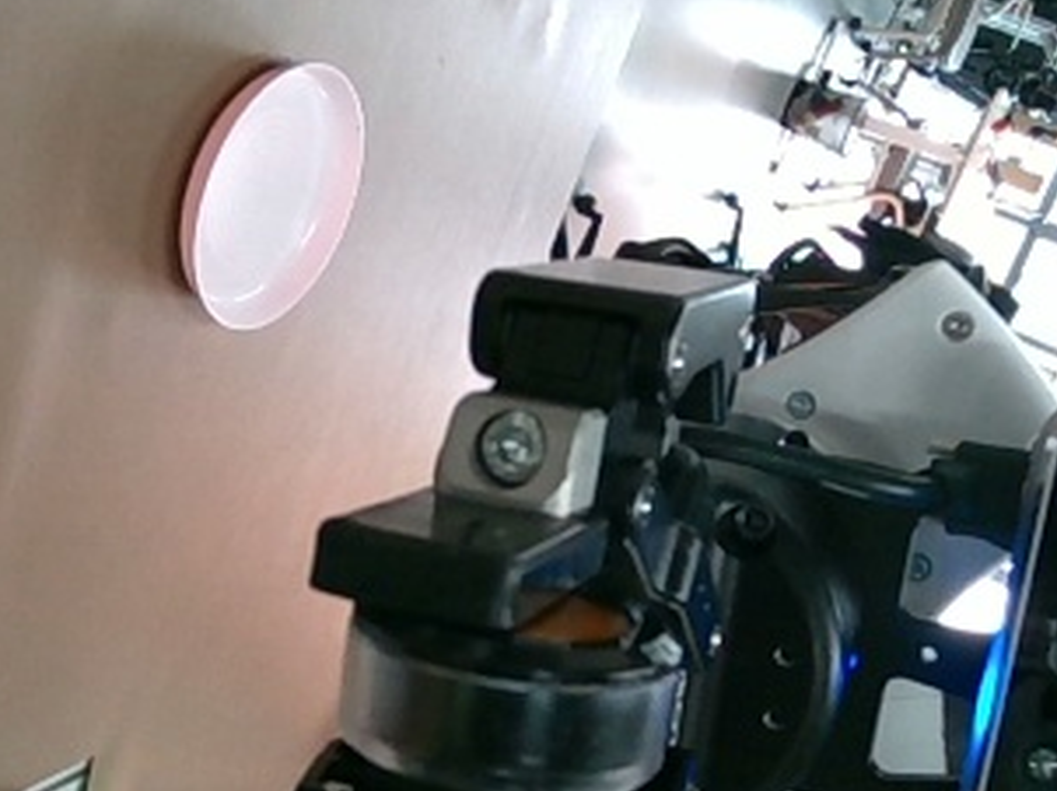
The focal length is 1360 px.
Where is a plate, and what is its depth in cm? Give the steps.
Position in the image: (271, 201)
Edge pixels: (210, 313), (334, 66)
Apparent size = √((334 - 210)² + (313 - 66)²) = 276 px
Actual size ≈ 18.5 cm
Depth = focal length × actual size / apparent size = 1360 × 18.5 / 276 = 91.2 cm
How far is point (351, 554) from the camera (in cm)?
17.0
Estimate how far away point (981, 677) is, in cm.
23.4
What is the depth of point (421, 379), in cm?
132.1
